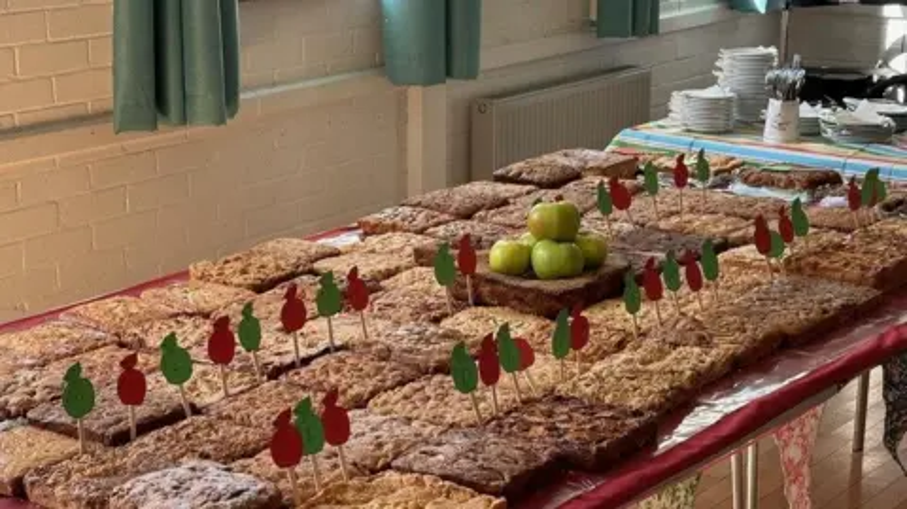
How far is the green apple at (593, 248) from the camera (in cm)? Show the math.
Opposite edges: (591, 232), (591, 269)
Actual span parallel to the image plane ~ 6.8 cm
Span in pixels = 269 - 232 = 37 px
Focal length ~ 1510 px
Distance = focal length * actual span / span in pixels = 1510 * 6.8 / 37 = 277.5 cm
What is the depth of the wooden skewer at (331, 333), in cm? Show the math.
Opposite edges: (328, 316), (332, 350)
Actual span parallel to the image plane ~ 5.6 cm
Span in pixels = sqrt((332 - 328)**2 + (350 - 316)**2) = 34 px
Distance = focal length * actual span / span in pixels = 1510 * 5.6 / 34 = 248.7 cm
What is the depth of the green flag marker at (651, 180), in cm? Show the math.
Opposite edges: (649, 161), (651, 195)
Actual span parallel to the image plane ~ 7.6 cm
Span in pixels = sqrt((651 - 649)**2 + (195 - 161)**2) = 34 px
Distance = focal length * actual span / span in pixels = 1510 * 7.6 / 34 = 337.5 cm
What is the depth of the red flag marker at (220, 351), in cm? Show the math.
Opposite edges: (224, 315), (224, 397)
Actual span parallel to the image plane ~ 12.2 cm
Span in pixels = 397 - 315 = 82 px
Distance = focal length * actual span / span in pixels = 1510 * 12.2 / 82 = 224.7 cm
